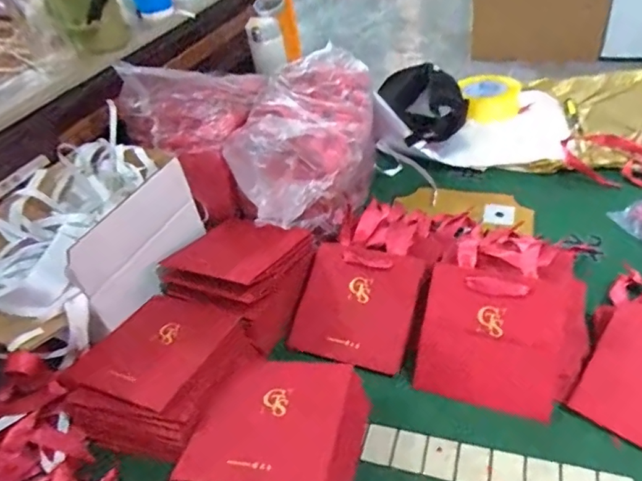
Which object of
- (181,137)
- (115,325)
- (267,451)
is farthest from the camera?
(181,137)

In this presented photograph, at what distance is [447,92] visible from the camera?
840 millimetres

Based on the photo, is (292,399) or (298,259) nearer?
(292,399)

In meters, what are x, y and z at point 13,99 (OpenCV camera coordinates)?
(-0.407, -0.189, 0.689)

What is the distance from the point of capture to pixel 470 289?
0.522 meters

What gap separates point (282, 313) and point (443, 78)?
512 mm

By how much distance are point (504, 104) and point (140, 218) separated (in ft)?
2.196

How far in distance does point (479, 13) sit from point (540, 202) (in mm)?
1778

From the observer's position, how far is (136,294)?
629 millimetres

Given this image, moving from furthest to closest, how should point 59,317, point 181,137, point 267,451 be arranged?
point 181,137
point 59,317
point 267,451

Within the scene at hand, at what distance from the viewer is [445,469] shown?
46.5 centimetres

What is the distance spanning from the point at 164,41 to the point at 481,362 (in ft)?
2.180

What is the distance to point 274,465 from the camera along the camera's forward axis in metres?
0.450

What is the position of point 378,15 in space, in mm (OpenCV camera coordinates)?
(316, -1231, 2671)

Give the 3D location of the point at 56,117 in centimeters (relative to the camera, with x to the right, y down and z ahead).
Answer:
(-34.2, -16.0, 66.8)

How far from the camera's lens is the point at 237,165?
647 mm

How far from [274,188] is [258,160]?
0.040 meters

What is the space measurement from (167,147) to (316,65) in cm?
24.8

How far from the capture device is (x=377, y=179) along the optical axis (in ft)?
2.694

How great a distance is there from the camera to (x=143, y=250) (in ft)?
2.038

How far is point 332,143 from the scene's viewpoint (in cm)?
62.4

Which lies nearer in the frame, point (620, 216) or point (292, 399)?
point (292, 399)

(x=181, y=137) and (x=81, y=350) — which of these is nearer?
(x=81, y=350)
